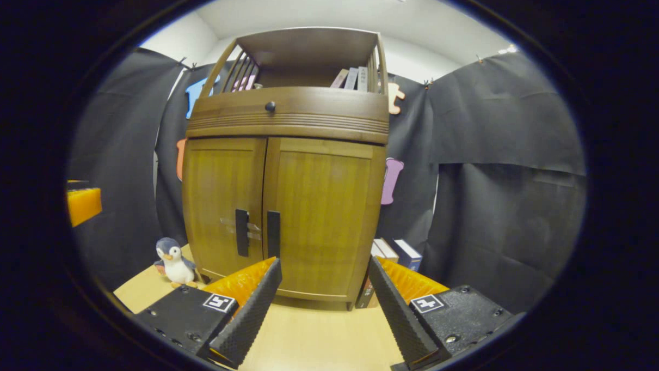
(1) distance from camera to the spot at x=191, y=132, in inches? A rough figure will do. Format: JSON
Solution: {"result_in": 14}
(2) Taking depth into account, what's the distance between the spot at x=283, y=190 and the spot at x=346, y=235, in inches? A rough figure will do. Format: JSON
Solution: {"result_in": 8}
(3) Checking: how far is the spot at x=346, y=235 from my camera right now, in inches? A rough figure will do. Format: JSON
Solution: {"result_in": 16}
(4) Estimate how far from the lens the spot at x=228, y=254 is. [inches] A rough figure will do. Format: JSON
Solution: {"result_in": 16}
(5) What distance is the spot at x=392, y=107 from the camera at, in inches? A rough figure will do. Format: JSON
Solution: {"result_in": 38}
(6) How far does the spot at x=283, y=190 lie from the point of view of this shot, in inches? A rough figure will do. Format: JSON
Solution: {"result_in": 15}
